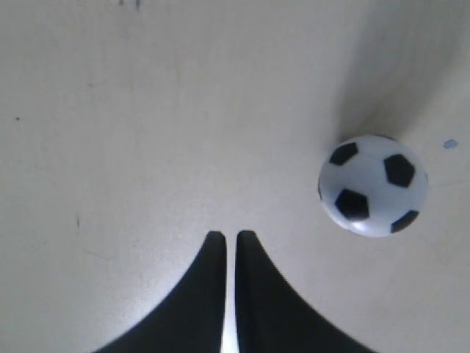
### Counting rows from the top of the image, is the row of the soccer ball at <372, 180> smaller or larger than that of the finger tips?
smaller

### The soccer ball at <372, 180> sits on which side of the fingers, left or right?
right

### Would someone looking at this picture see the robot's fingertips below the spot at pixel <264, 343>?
no

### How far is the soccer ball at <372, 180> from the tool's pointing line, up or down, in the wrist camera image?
2.7 centimetres up

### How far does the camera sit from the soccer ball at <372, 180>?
11.3 centimetres

